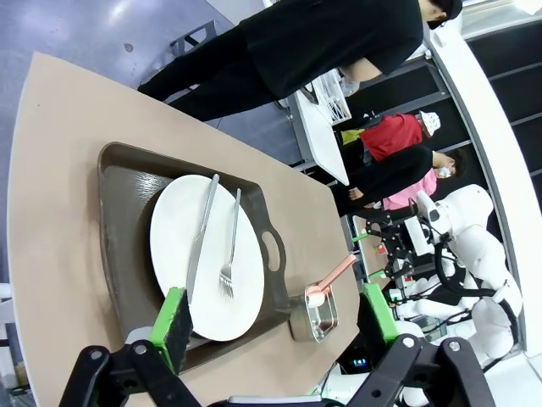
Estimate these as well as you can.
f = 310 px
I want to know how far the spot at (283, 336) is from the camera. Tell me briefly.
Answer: The camera is 23.5 inches from the spot at (283, 336).
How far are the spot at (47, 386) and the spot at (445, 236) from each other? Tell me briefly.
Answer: About 28.7 inches.
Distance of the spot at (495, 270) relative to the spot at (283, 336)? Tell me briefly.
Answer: Best guess: 18.9 inches.
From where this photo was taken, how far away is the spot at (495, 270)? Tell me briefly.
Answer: The depth is 20.6 inches.
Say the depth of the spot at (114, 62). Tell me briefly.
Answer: I'd say 59.3 inches.
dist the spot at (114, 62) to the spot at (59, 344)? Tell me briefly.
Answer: Straight line: 69.4 inches.
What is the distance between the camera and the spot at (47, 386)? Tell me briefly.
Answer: It's roughly 7.8 inches from the lens.
